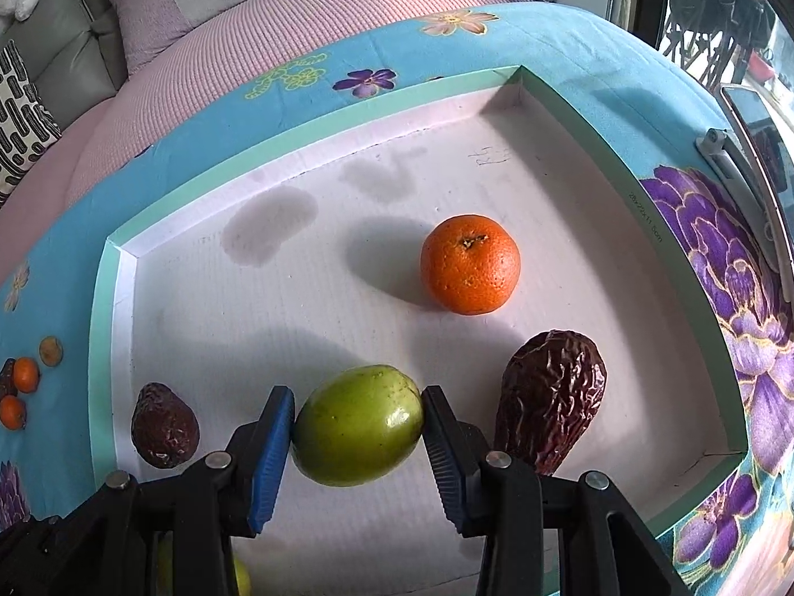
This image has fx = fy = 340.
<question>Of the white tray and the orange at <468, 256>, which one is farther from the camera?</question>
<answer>The white tray</answer>
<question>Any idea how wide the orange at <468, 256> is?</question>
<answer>Roughly 38 millimeters</answer>
